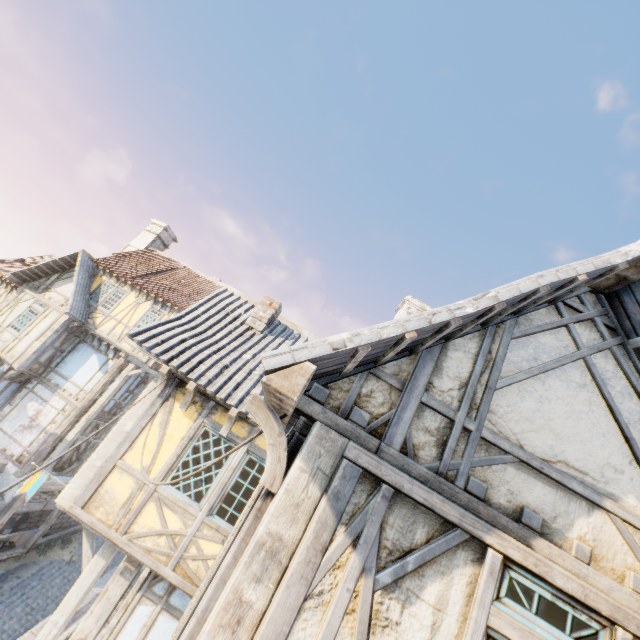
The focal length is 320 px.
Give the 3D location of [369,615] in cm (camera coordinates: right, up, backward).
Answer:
(33, -194, -211)

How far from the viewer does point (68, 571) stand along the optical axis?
48.5ft

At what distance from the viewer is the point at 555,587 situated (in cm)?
234

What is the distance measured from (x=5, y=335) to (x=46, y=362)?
90.8 inches

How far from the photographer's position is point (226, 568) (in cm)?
232

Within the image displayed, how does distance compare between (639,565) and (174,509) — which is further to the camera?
(174,509)

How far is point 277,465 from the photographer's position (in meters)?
2.47

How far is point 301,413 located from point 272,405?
25 cm

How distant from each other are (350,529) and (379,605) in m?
0.49

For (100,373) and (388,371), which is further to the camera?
(100,373)

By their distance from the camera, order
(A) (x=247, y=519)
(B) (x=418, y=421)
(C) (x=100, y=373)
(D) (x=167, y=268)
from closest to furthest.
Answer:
1. (A) (x=247, y=519)
2. (B) (x=418, y=421)
3. (C) (x=100, y=373)
4. (D) (x=167, y=268)

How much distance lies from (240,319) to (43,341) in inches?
469

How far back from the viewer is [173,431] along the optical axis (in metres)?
6.51

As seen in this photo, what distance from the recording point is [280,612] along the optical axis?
6.71 ft

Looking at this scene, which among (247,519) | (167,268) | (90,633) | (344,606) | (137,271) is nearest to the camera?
(344,606)

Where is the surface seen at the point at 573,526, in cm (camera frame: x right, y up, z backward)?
(207, -169, -262)

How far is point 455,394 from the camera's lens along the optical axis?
291 cm

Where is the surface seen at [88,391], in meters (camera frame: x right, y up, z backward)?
(-10.67, -3.30, -14.75)

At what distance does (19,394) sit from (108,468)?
1312cm

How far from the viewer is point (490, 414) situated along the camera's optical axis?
289 centimetres

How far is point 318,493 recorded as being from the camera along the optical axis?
2.36m

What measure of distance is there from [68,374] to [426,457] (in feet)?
58.8

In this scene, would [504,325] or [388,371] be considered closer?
[388,371]
